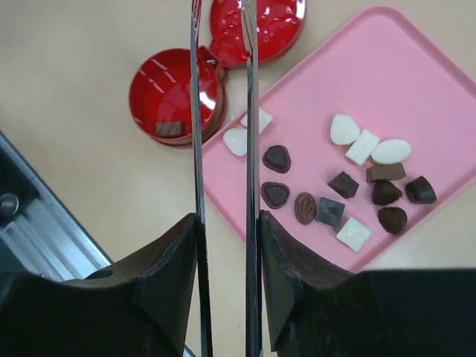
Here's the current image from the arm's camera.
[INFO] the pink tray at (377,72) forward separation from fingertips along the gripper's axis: 0.228 m
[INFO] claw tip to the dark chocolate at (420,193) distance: 0.233 m
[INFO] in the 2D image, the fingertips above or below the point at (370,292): above
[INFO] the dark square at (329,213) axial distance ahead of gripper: 0.091 m
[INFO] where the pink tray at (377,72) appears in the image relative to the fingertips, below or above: above
